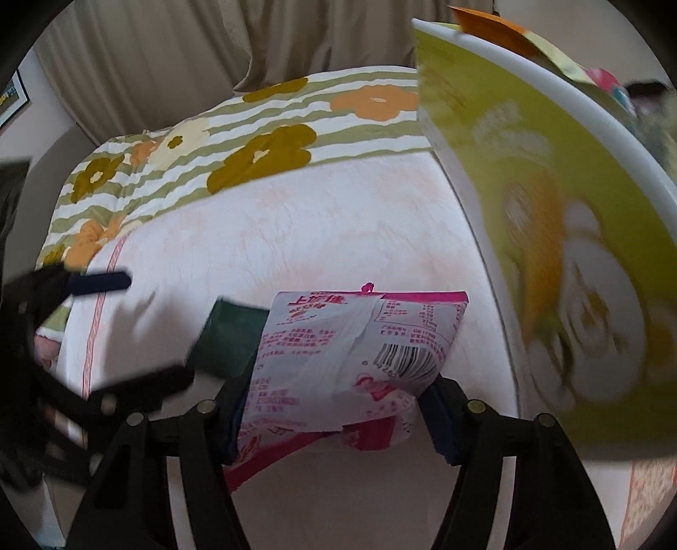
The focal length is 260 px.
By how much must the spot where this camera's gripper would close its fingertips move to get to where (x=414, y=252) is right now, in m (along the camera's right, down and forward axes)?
(0.054, -0.063, 0.057)

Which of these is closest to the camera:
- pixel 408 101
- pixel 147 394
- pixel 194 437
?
pixel 194 437

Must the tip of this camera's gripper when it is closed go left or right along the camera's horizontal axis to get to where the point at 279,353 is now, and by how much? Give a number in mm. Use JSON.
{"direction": "left", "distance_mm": 22}

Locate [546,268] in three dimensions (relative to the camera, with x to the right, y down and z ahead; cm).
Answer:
(9.0, -0.9, 8.6)

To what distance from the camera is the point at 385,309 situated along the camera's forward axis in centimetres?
9.6

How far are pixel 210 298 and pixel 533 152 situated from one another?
22.8 centimetres

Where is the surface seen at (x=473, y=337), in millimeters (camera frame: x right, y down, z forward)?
(88, 32, 152)

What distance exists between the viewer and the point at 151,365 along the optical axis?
0.172m

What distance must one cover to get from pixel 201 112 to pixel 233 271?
140.5cm

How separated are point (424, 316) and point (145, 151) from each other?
1306 mm

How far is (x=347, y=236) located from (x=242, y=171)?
1.663 ft

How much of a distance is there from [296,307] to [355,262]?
3.62 inches

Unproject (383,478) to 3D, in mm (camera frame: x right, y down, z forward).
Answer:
(25, 109, 119)

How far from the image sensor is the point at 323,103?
2.288 feet

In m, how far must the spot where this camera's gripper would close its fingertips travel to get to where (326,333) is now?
0.042

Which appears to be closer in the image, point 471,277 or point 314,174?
point 471,277

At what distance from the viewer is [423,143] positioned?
548 mm

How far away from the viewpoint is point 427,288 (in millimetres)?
172

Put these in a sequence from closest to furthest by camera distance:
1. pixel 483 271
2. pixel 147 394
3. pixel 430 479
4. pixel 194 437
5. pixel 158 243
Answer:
pixel 194 437
pixel 147 394
pixel 430 479
pixel 483 271
pixel 158 243

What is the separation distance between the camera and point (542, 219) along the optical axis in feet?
0.268

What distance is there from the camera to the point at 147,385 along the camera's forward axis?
83 millimetres

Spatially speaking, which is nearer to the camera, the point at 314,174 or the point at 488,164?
the point at 488,164

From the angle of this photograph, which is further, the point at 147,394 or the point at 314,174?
the point at 314,174

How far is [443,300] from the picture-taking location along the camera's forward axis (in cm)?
9.7

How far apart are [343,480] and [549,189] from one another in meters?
0.177

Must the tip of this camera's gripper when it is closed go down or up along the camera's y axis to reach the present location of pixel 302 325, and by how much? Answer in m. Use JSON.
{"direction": "up", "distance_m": 0.022}

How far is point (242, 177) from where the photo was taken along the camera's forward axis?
1.815 feet
